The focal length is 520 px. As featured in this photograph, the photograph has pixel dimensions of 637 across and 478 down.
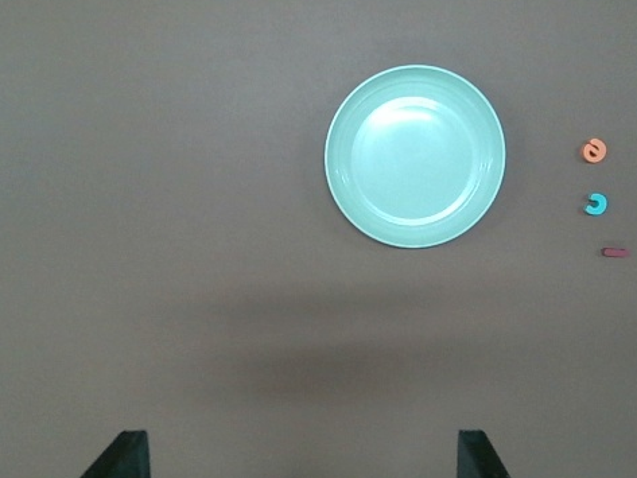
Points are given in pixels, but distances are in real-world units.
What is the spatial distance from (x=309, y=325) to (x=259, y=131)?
9.17 inches

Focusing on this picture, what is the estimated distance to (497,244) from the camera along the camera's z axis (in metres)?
0.600

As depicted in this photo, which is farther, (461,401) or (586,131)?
(461,401)

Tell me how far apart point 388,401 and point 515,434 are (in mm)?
163

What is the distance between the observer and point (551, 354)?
2.019 ft

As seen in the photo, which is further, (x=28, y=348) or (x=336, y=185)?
(x=28, y=348)

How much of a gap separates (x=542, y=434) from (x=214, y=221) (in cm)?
47.6

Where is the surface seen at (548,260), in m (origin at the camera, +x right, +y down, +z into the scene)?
(0.270, 0.025, 0.600)

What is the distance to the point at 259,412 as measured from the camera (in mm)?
642

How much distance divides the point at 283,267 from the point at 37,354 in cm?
32.3

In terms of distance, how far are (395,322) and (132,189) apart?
34.3 centimetres

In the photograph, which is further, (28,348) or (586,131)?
(28,348)

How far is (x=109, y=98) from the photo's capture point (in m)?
0.596

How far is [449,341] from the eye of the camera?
619mm

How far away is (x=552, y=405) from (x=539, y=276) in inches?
6.46

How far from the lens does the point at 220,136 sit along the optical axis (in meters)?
0.596

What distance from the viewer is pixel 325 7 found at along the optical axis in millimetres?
572

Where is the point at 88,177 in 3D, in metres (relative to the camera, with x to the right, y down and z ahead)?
(-0.265, -0.071, 0.610)

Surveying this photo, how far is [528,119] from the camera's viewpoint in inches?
22.77

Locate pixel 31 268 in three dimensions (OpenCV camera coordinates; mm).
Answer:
(-341, 35, 629)

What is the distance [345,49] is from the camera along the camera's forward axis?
0.577 meters
